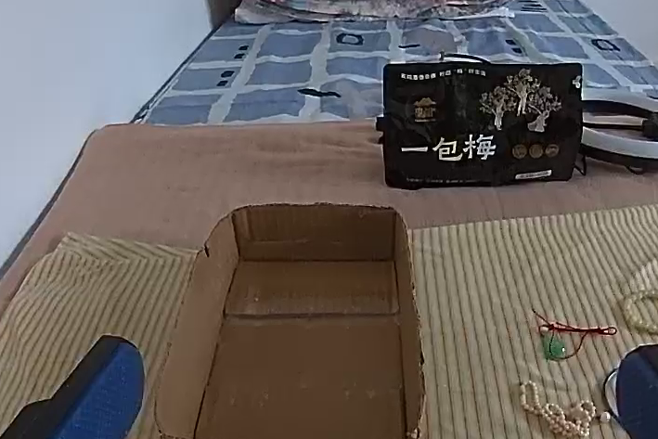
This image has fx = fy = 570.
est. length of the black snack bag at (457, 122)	24 cm
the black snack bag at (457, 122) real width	14 cm
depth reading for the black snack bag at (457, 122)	65 cm
